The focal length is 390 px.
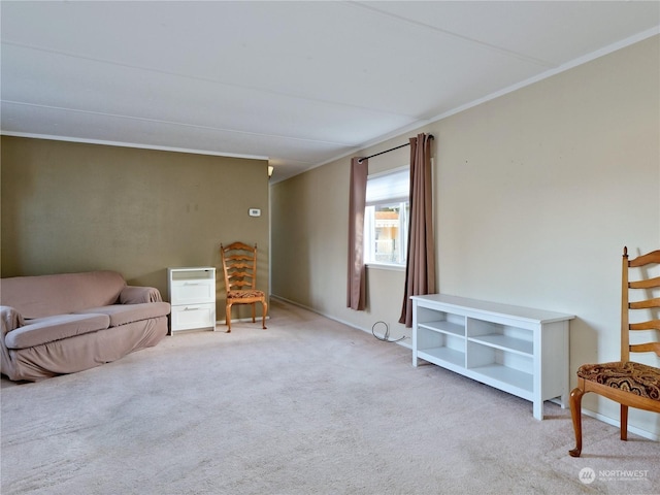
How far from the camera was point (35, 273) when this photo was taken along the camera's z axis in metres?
4.57

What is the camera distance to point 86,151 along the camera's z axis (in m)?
4.82

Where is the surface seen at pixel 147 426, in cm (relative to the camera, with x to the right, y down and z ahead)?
(-115, 113, 248)

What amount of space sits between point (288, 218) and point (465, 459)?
5772 mm

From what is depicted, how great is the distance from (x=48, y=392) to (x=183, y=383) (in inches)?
38.9

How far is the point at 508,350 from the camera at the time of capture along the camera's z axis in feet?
9.12

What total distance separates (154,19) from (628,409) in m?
3.59

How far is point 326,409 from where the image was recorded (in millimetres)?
2711

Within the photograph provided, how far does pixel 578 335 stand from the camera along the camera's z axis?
8.85 feet

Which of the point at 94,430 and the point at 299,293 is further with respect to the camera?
the point at 299,293

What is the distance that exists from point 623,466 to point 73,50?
401cm

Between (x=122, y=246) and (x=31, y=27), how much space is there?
314 centimetres

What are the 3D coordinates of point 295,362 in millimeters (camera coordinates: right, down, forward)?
(-333, 1107, 3781)

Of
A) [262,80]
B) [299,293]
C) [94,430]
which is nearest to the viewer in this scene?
[94,430]

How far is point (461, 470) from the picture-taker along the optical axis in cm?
199

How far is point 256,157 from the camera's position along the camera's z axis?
19.1 ft

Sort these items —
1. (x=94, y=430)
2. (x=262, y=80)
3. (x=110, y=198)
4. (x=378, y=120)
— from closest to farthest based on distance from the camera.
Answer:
1. (x=94, y=430)
2. (x=262, y=80)
3. (x=378, y=120)
4. (x=110, y=198)

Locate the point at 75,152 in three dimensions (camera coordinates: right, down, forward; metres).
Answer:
(-3.08, -1.16, 4.77)

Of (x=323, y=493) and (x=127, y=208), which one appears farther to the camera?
(x=127, y=208)

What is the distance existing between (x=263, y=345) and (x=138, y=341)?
4.29 feet

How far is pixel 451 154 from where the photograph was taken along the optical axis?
12.3 feet

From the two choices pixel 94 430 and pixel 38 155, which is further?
pixel 38 155

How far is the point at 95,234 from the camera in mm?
4867
